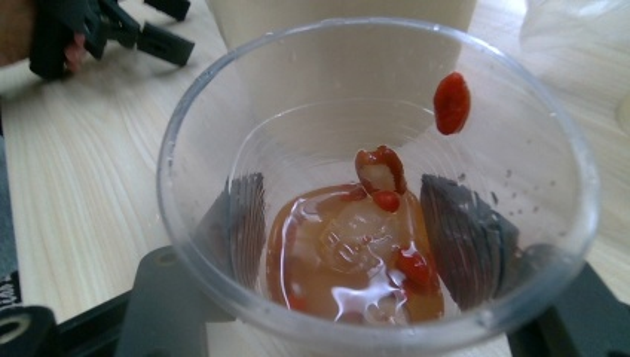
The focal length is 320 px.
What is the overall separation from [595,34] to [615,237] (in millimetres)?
169

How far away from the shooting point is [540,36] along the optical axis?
0.235 metres

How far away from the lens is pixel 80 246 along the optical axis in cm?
17.8

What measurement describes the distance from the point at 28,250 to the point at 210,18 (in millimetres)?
261

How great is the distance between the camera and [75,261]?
0.566 feet

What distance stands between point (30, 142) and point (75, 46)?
92 millimetres

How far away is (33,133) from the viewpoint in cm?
25.1

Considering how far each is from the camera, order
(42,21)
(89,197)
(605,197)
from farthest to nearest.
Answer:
(42,21) > (89,197) > (605,197)

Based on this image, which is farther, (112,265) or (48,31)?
(48,31)

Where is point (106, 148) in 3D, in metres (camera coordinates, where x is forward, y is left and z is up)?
(0.227, 0.147, 0.022)

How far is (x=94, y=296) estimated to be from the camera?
158 mm

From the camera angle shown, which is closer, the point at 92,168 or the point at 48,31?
the point at 92,168

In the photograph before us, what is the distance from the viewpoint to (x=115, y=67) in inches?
11.72

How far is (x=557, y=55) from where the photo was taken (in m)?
0.219

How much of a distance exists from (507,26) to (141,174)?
0.952 feet

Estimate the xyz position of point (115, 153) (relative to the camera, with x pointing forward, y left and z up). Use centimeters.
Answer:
(22.2, 13.8, 1.8)

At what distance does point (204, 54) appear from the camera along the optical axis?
0.944 feet
